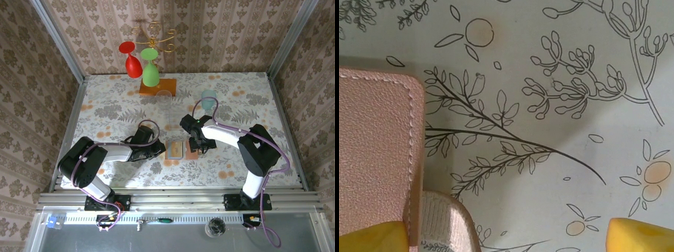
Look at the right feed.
Given the gripper's current pointing direction, how far ahead of the fingertips is the pale elastic strap near [451, 239]?
-> 0.010 m
Shift the hand to face the pale elastic strap near [451, 239]: how much over and up or down?
[A] right: 0.021 m and down: 0.013 m [B] left: 0.021 m and down: 0.013 m
-> [B] left: 0.021 m and down: 0.013 m
